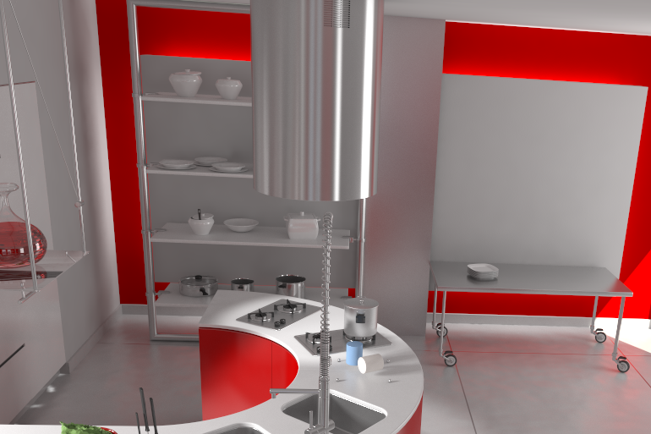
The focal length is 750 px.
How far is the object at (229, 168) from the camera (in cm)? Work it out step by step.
Edges: (211, 167), (246, 167)
Physical span ≈ 26.5 cm
Apparent span = 246 - 211 = 35 px
Distance from the camera = focal length × physical span / apparent span = 750 × 26.5 / 35 = 567.9 cm
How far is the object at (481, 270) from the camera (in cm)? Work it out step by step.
Edges: (467, 268), (498, 269)
Physical span ≈ 24.9 cm
Apparent span = √((498 - 467)² + (269 - 268)²) = 31 px
Distance from the camera = focal length × physical span / apparent span = 750 × 24.9 / 31 = 602.4 cm
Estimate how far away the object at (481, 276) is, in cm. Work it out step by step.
Edges: (467, 276), (498, 275)
Physical span ≈ 24.7 cm
Apparent span = √((498 - 467)² + (276 - 275)²) = 31 px
Distance from the camera = focal length × physical span / apparent span = 750 × 24.7 / 31 = 597.6 cm
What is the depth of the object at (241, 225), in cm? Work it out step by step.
Edges: (223, 223), (258, 223)
Physical span ≈ 27.6 cm
Apparent span = 258 - 223 = 35 px
Distance from the camera = focal length × physical span / apparent span = 750 × 27.6 / 35 = 591.4 cm
